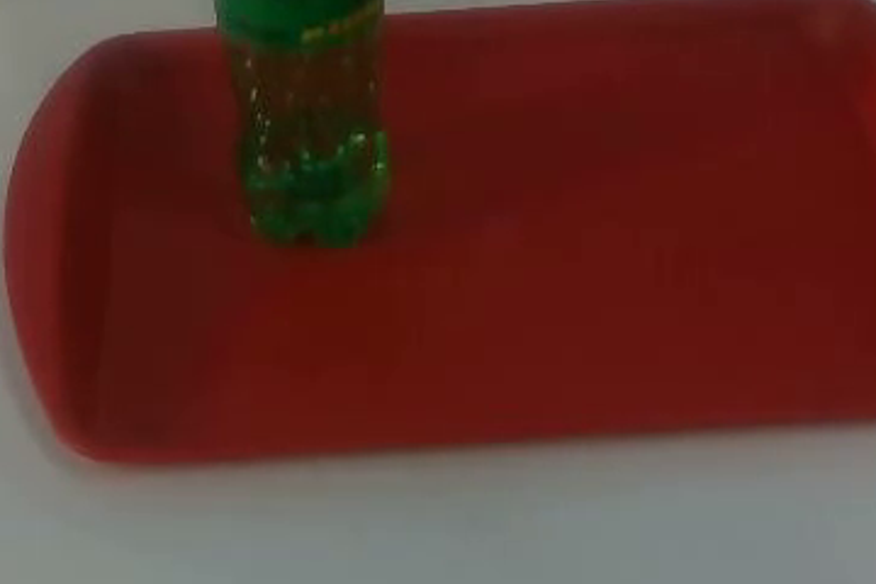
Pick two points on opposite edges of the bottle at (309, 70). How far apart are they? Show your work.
True size ~ 5.3 cm
Edges: (232, 73), (378, 68)
Size in pixels = sqrt((378 - 232)**2 + (73 - 68)**2) = 146 px
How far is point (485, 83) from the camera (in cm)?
65.2
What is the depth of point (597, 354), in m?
0.544
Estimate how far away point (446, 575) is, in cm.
48.8
